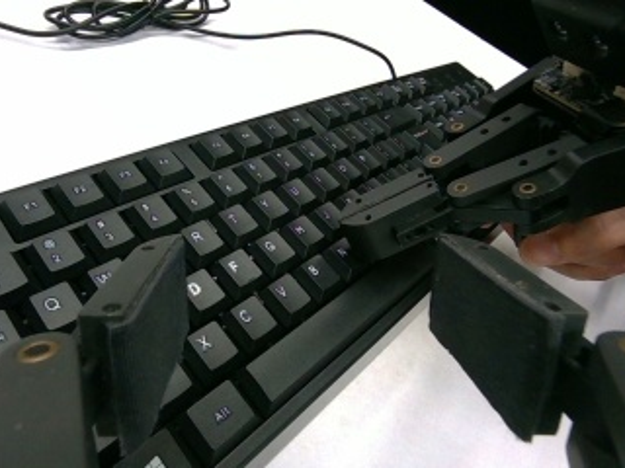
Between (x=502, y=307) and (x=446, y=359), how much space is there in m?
0.136

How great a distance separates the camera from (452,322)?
8.9 cm

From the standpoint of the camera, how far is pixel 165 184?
0.177 metres

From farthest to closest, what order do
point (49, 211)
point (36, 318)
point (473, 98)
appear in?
point (473, 98)
point (49, 211)
point (36, 318)

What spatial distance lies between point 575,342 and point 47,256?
14.6cm

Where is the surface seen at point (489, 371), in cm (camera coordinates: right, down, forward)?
(3.2, 2.5, 7.9)

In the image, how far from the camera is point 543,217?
0.517ft

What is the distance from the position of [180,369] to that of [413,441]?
9.6 cm

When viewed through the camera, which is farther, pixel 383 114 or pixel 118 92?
pixel 383 114

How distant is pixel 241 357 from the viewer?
145 millimetres

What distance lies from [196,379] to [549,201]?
0.445 ft

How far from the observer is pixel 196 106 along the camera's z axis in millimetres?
253

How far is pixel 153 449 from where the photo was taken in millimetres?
116

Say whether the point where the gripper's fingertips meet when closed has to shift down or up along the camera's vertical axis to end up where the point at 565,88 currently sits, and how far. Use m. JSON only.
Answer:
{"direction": "up", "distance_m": 0.067}

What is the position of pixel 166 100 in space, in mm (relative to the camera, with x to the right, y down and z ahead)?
(-87, -80, 246)

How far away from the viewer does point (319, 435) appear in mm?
155

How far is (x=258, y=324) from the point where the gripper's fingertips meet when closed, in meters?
0.050

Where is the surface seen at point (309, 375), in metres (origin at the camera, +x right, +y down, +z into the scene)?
(-0.001, 0.051, 0.152)

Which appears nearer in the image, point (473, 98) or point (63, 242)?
point (63, 242)

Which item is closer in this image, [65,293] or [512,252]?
[65,293]

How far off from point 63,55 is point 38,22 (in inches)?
1.48

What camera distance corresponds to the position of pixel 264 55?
1.053 feet

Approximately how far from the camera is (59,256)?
13.7 centimetres

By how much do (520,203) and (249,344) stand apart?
0.107 m

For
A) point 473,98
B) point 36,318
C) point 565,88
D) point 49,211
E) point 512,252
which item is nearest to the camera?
point 36,318

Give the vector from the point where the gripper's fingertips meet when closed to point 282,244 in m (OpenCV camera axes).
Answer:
(-0.013, -0.003, 0.065)

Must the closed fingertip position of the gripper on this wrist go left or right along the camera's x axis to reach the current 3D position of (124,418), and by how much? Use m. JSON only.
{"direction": "left", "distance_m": 0.030}
